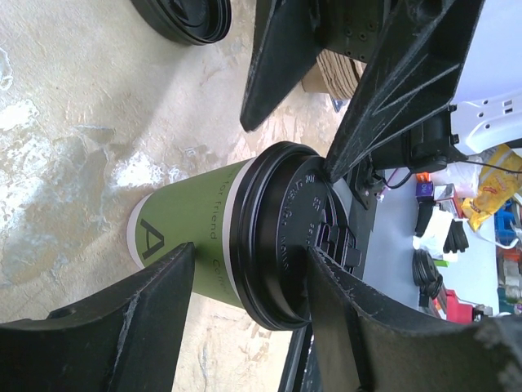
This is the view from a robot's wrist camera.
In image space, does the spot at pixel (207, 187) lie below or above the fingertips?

above

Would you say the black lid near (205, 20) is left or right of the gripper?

left

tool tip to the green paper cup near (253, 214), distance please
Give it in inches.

1.2

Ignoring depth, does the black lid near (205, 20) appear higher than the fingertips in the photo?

yes

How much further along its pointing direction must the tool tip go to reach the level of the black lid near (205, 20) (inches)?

7.7

